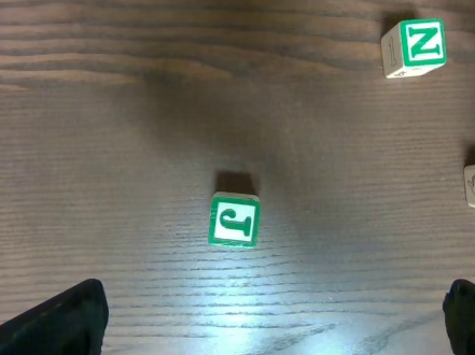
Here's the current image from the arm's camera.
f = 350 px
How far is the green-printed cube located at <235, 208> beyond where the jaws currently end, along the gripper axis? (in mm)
About 112 millimeters.
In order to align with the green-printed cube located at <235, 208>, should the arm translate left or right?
Left.
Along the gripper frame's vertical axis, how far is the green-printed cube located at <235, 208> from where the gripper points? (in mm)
Down: 38 millimeters.
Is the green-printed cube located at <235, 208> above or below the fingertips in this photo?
Above.
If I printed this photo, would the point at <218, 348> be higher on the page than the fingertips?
No.
